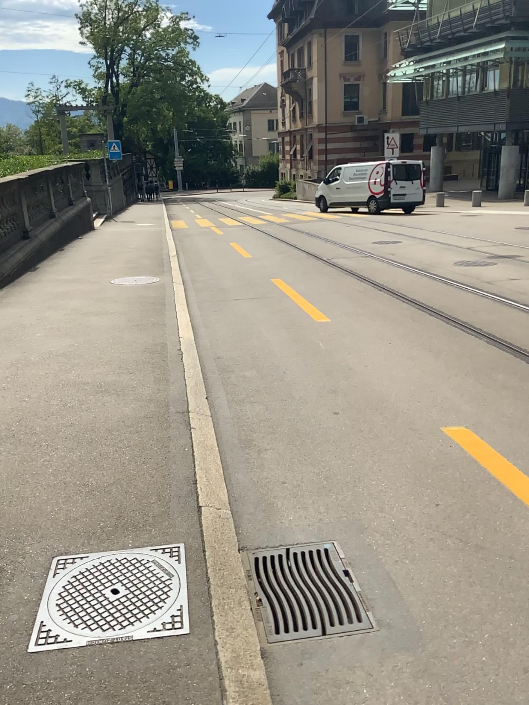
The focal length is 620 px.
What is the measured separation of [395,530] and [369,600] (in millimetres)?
488

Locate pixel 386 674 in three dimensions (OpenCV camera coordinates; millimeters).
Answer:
(381, 1003, 1974)

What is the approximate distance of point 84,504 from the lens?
284 centimetres

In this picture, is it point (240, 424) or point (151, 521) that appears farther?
point (240, 424)

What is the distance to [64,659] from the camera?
195 cm

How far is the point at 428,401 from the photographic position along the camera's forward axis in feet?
13.5

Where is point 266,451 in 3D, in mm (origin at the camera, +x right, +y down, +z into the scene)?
(11, 554, 3513)

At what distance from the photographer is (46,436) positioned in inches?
141

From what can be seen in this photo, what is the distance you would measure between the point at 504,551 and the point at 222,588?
3.82 ft

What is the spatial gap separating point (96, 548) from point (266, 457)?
1.18 metres

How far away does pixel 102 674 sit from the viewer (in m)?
1.89

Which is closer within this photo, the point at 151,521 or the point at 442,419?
the point at 151,521

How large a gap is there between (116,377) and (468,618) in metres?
3.10

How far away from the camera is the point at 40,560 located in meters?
2.44

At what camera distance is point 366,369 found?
185 inches

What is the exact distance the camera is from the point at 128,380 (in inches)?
179

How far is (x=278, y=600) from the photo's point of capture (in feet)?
7.66

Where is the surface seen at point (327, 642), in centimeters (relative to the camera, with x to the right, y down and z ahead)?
(21, 97, 212)

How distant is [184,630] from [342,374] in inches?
110

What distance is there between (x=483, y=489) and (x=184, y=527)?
1469 millimetres
